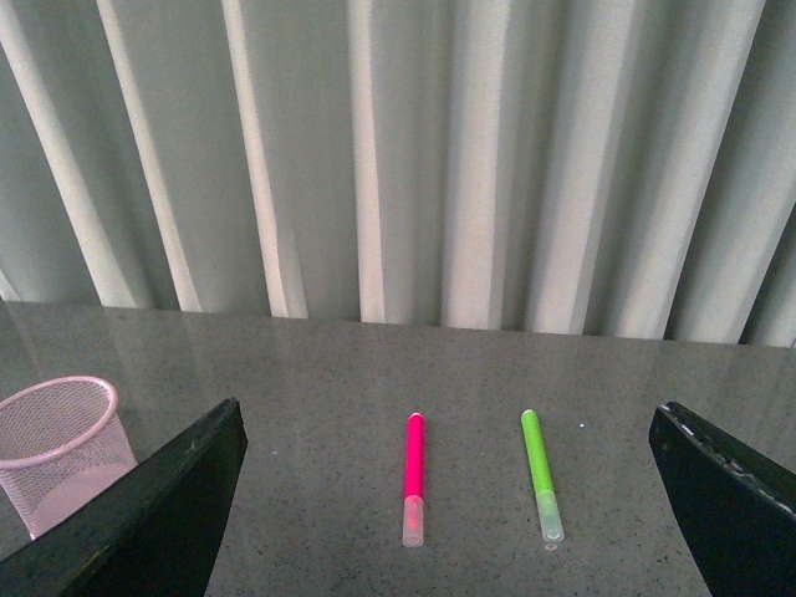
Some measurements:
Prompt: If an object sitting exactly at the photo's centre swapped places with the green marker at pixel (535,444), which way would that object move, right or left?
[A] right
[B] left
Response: [A]

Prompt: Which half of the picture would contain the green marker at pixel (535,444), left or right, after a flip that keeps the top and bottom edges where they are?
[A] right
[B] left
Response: [B]

